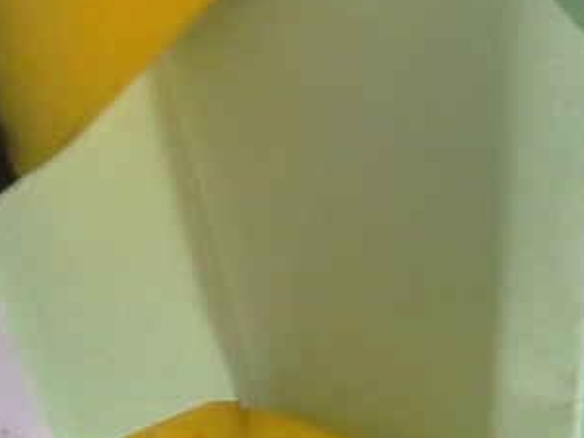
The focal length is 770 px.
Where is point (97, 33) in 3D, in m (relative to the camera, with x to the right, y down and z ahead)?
(-0.016, -0.015, 0.061)

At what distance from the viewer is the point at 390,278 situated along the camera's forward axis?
83 mm

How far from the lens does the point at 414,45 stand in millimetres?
75

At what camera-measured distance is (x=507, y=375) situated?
0.255 ft

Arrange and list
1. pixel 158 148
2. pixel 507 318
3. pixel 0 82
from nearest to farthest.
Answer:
pixel 0 82 → pixel 507 318 → pixel 158 148

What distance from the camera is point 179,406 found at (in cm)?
10.5

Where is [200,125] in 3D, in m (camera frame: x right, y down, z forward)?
(-0.011, -0.012, 0.092)

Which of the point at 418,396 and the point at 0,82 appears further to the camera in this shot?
the point at 418,396

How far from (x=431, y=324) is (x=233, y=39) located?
0.125 ft

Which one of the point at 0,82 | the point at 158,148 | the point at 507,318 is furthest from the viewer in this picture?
the point at 158,148

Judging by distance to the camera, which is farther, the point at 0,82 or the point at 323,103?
the point at 323,103

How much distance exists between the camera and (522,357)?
0.076 metres

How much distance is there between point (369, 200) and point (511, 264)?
0.62 inches

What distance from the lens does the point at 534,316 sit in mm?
75

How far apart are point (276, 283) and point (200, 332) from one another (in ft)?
0.049

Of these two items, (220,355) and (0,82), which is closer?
(0,82)

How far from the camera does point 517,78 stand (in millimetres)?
70

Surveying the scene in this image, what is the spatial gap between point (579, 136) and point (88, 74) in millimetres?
43

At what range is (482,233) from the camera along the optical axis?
7.6 centimetres

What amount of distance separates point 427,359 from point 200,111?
3.8cm

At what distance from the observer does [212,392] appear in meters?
0.101

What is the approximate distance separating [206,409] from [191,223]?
0.90 inches

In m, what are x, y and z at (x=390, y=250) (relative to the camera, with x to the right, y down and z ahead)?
(0.010, 0.003, 0.082)
